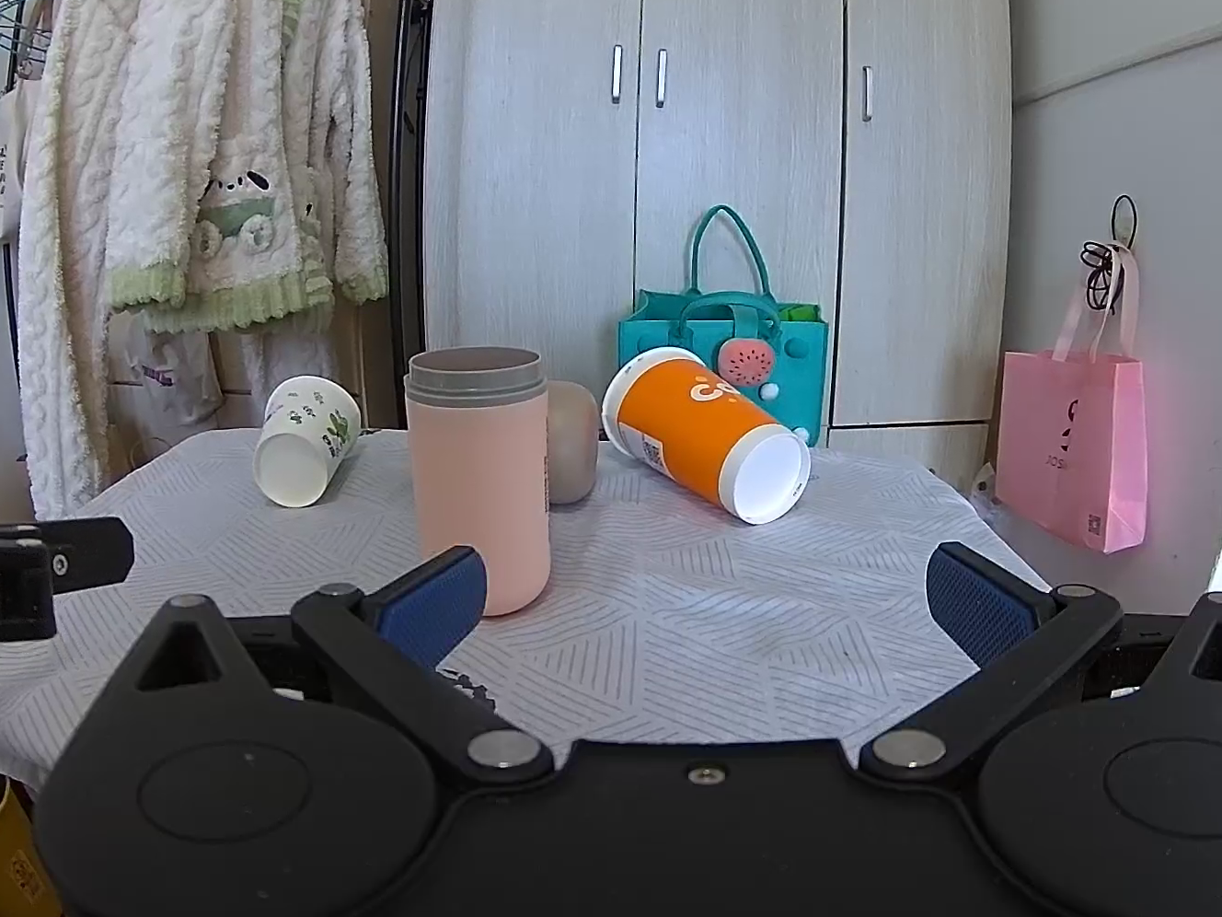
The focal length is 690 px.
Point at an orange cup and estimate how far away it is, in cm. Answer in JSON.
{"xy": [708, 434], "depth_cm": 40.7}
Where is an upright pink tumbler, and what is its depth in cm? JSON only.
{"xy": [478, 478], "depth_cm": 26.4}
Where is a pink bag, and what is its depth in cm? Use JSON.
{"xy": [1074, 446], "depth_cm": 87.9}
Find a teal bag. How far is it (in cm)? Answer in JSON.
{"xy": [722, 343], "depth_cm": 93.8}
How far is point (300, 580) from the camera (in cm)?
29.4
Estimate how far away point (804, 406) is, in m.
0.985
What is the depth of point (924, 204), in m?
1.145
